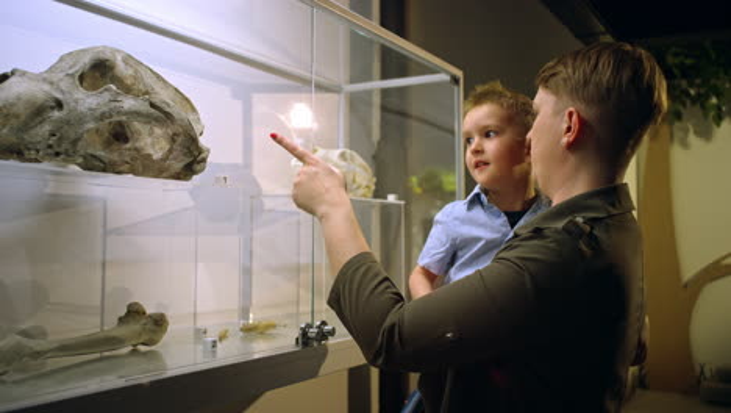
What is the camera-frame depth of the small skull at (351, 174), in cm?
186.6
